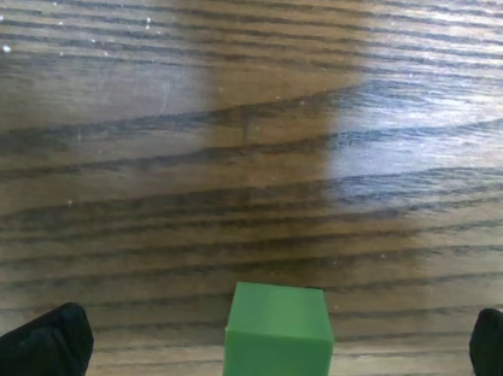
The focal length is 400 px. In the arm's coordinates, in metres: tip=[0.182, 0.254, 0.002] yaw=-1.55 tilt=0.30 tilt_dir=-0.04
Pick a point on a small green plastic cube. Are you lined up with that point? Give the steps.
Small green plastic cube: pixel (279, 340)
Spot straight below the gripper: (280, 328)
Gap right in the picture ≈ 0.000 m
Gap up in the picture ≈ -0.001 m
Picture right, in the arm's axes = (cos(yaw), sin(yaw)) = (cos(-1.55), sin(-1.55)) = (0.021, -1.000)
Picture up, in the arm's axes = (-sin(yaw), cos(yaw)) = (1.000, 0.021)
Move = gap right × picture right + gap up × picture up = 0.000 × (0.021, -1.000) + (-0.001) × (1.000, 0.021) = (-0.001, 0.000) m
New position = tip + move = (0.182, 0.254) + (-0.001, 0.000) = (0.181, 0.254) m
Distance to move = √((-0.001)² + 0.000²) = 0.001 m
Lined up (within 0.02 m)? 0.001 < 0.02, so yes
